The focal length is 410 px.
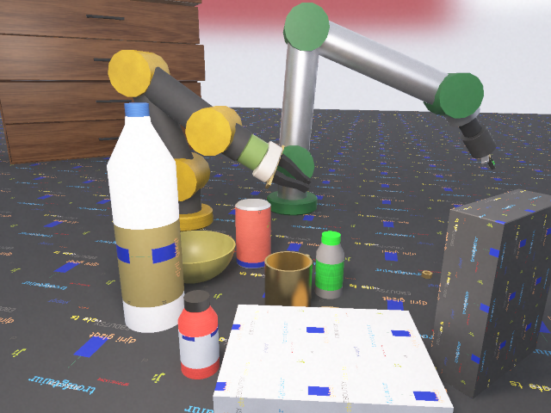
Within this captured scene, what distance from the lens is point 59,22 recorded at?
1.599 metres

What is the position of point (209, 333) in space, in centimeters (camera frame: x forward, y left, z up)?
(47.8, 7.7, -14.8)

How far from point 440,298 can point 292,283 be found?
20.9 cm

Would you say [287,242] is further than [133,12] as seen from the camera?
No

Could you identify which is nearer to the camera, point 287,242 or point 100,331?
point 100,331

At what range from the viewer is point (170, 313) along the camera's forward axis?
58.4 cm

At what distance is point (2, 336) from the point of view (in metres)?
0.567

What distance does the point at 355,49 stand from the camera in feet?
3.191

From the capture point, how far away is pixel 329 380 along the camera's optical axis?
1.329 feet

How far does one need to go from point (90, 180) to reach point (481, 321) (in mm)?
1343

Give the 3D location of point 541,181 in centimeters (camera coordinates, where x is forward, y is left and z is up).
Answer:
(146.7, -95.1, 9.1)

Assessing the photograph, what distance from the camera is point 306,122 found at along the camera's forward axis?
1.040 meters

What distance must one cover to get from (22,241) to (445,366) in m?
0.866

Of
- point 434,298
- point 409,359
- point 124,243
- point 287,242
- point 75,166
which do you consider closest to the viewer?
point 409,359

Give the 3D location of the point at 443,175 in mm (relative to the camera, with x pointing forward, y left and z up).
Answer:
(1537, -629, 114)

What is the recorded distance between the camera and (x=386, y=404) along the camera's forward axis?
1.237 ft

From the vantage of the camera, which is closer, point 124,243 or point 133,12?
point 124,243

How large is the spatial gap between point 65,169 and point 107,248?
0.916 meters

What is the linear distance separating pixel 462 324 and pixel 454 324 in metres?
0.011

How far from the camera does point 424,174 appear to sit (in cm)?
156.3

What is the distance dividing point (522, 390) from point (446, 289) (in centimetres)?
15.1

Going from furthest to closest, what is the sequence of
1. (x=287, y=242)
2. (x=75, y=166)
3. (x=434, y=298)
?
(x=75, y=166) → (x=287, y=242) → (x=434, y=298)

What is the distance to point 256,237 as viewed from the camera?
0.749 meters
